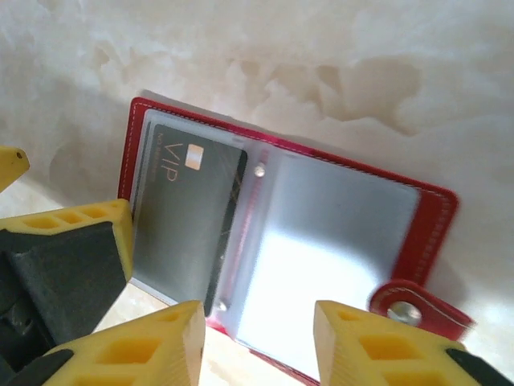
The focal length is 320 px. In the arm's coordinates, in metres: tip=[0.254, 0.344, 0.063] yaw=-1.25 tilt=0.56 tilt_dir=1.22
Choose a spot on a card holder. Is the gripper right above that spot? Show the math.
Card holder: at (337, 233)
Where the gripper would land: (311, 263)
Error right in the picture ≈ 0.011 m
Error up in the picture ≈ 0.014 m
Picture right, in the arm's axes = (cos(yaw), sin(yaw)) = (cos(-1.25), sin(-1.25)) = (0.315, -0.949)
Picture up, in the arm's axes = (-sin(yaw), cos(yaw)) = (0.949, 0.315)
Move = error right × picture right + error up × picture up = 0.011 × (0.315, -0.949) + 0.014 × (0.949, 0.315) = (0.017, -0.006) m
New position = tip + move = (0.254, 0.344) + (0.017, -0.006) = (0.271, 0.338) m
Length of the move = √(0.017² + (-0.006)²) = 0.018 m
Lined up (within 0.02 m)? 0.018 < 0.02, so yes
